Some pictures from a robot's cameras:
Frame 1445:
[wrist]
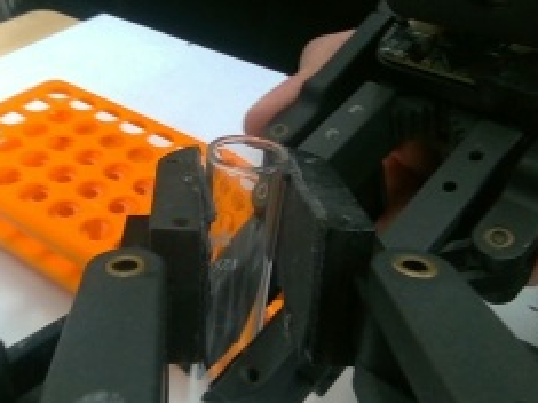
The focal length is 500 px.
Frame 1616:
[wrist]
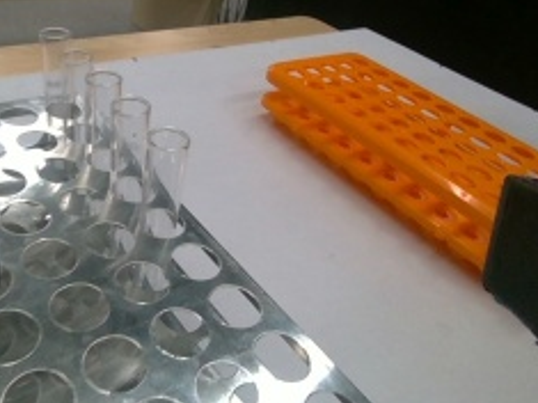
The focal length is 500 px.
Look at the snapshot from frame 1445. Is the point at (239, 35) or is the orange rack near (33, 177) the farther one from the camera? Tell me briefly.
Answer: That's the point at (239, 35).
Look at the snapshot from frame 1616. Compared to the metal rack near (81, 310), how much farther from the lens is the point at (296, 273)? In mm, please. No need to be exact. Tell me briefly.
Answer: Around 152 mm, I think.
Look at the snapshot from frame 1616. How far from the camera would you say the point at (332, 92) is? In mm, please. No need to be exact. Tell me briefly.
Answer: 408 mm.
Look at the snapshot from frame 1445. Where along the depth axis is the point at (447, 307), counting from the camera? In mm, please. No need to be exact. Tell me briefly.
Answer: Approximately 68 mm.
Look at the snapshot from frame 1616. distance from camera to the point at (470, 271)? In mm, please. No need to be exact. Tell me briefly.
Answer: The camera is 353 mm from the point at (470, 271).
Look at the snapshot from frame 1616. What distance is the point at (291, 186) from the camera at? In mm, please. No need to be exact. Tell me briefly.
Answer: Its depth is about 375 mm.
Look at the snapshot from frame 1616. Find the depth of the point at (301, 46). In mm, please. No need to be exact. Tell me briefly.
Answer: It's about 616 mm away.
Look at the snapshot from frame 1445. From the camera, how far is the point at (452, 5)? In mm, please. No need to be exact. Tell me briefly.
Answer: 123 mm.
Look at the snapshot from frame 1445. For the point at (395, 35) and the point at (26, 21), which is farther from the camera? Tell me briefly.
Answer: The point at (26, 21) lies farther out.
